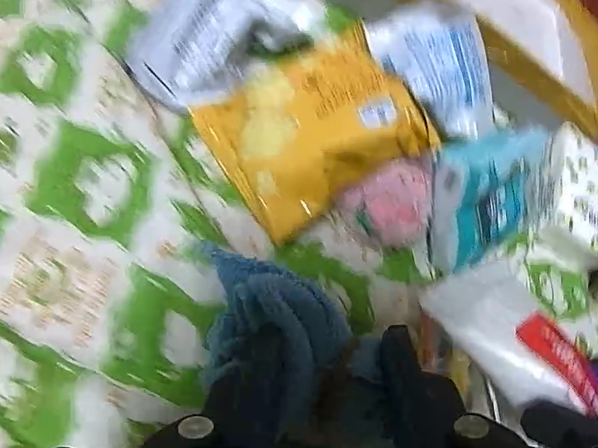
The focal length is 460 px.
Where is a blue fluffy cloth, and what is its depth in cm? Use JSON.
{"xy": [267, 294], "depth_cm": 12.7}
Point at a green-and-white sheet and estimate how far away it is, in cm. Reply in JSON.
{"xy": [0, 287], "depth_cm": 11.6}
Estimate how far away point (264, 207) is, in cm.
15.4
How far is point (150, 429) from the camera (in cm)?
11.3
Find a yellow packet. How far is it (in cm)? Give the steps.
Location: (308, 124)
Edge pixels: (230, 179), (393, 76)
Size in pixels = √((393 − 230)² + (179 − 76)²) = 193 px
Actual size ≈ 6.9 cm
Distance from the camera = focal length × actual size / size in pixels = 460 × 6.9 / 193 = 16.4 cm
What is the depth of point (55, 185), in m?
0.138
